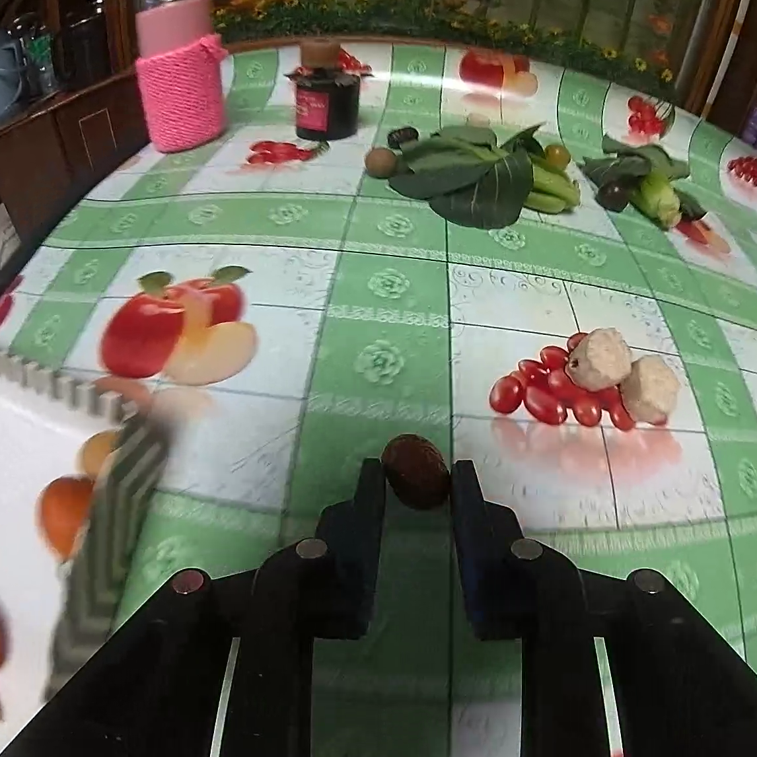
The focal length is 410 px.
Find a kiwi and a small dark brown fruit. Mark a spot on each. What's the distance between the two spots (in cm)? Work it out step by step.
Kiwi: at (382, 162), depth ≈ 25.5 cm
Small dark brown fruit: at (417, 489), depth ≈ 12.6 cm
Difference across the image ≈ 18.6 cm
Depth difference = 25.5 - 12.6 = 12.9 cm
Distance = sqrt(difference across the image^2 + depth difference^2) = sqrt(18.6^2 + 12.9^2) = 22.6 cm
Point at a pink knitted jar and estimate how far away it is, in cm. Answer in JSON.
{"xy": [183, 78], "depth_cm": 22.7}
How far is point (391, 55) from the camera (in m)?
0.353
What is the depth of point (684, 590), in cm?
12.4
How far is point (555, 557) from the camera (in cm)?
7.5
